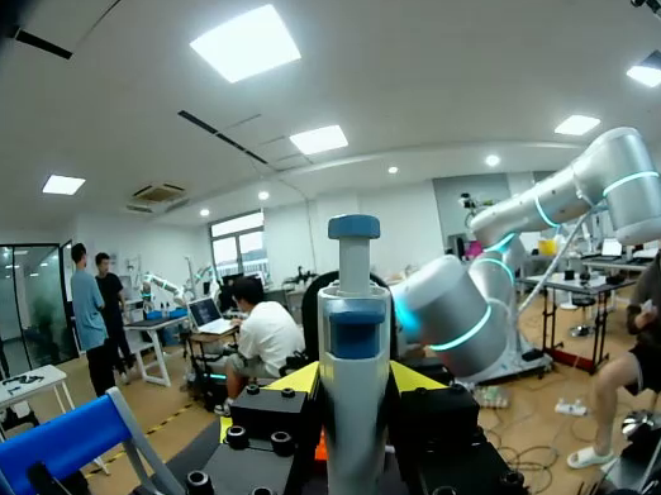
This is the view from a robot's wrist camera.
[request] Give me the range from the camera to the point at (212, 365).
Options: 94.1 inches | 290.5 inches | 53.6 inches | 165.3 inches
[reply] 94.1 inches
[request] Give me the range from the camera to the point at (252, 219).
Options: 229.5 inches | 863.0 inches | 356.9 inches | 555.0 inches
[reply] 229.5 inches
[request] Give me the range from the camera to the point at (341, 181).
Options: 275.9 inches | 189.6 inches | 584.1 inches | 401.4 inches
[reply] 189.6 inches
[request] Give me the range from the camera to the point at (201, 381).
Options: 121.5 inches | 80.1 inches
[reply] 80.1 inches
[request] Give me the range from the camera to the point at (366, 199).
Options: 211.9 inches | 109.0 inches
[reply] 211.9 inches
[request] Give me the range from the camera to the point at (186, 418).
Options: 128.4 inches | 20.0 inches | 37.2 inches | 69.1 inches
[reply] 69.1 inches
